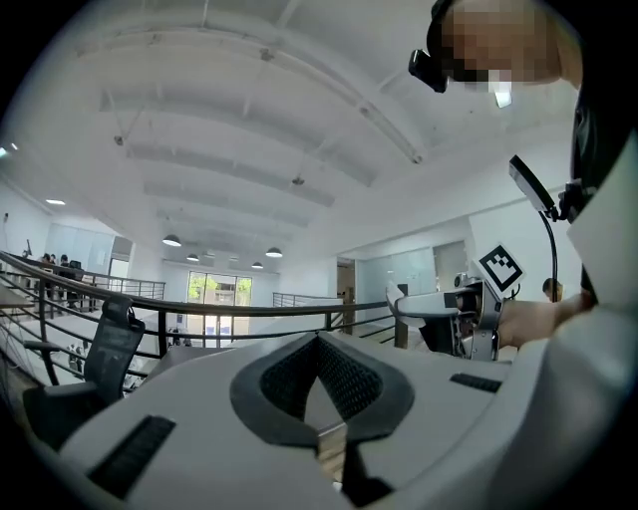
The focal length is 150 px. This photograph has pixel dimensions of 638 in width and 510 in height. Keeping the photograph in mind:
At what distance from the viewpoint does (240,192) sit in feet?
12.889

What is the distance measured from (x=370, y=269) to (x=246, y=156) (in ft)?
16.965

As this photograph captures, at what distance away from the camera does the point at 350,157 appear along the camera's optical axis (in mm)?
2755

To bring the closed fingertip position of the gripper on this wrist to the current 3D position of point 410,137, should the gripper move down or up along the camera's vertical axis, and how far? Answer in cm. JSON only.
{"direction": "up", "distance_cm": 208.4}

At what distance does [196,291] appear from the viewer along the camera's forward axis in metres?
5.533

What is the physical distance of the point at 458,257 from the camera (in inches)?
130.52

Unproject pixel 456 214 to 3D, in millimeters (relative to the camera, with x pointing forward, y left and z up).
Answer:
(1877, -2164, 675)

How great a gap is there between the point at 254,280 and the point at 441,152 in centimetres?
777.5

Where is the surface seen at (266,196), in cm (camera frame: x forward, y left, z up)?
(416.5, 159.6, 179.2)

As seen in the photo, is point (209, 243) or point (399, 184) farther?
point (209, 243)

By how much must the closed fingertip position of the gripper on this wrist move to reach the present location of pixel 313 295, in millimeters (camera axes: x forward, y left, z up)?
(5024, 245, -1292)

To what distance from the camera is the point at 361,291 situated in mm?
5540

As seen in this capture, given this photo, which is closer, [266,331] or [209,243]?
[266,331]

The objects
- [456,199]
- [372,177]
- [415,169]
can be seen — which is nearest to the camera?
[456,199]

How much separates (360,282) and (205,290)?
6.640 m

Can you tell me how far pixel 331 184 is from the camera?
12.200 feet

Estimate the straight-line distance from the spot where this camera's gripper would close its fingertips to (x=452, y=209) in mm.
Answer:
2919

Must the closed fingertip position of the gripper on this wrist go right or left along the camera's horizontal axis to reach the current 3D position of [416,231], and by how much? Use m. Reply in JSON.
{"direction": "right", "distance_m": 1.755}

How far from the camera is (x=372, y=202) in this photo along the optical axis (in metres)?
3.282

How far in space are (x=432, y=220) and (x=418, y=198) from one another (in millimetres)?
524

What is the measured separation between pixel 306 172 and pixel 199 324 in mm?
8196

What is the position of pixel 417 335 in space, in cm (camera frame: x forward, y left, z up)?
(344.1, -265.2, -215.5)

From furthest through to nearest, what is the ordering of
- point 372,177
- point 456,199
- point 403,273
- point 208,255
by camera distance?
1. point 208,255
2. point 403,273
3. point 372,177
4. point 456,199

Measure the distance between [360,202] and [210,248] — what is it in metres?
6.581

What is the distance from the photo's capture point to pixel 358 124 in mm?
1996

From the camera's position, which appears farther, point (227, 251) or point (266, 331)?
point (227, 251)

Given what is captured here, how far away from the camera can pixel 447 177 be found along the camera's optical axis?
1.984 meters
